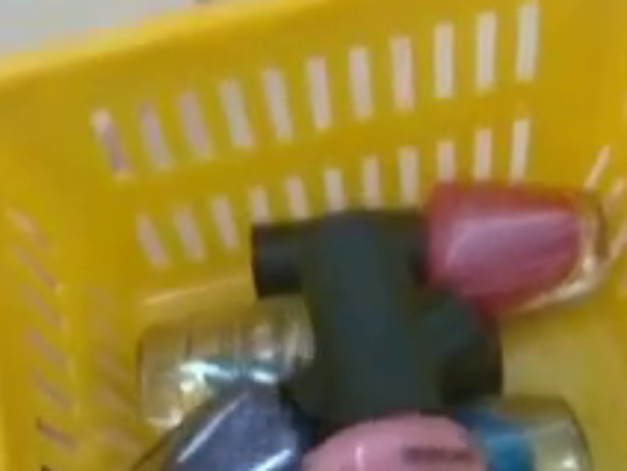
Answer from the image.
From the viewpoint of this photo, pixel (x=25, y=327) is 13.9 cm away.
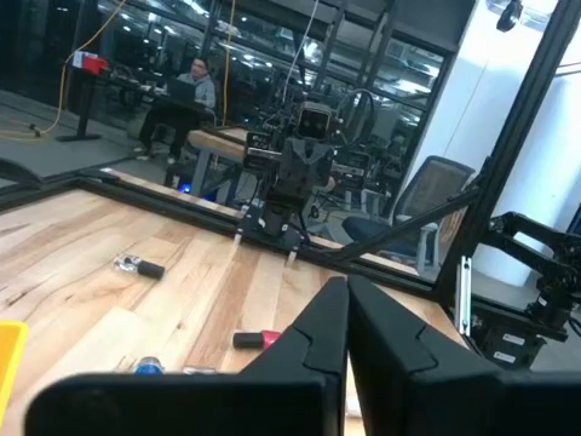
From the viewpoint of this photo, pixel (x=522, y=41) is 349.6 cm away.
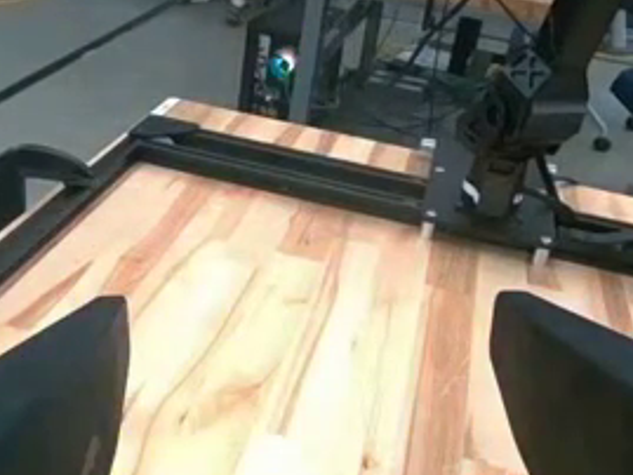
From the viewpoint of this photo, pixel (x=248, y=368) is 54.9 cm away.
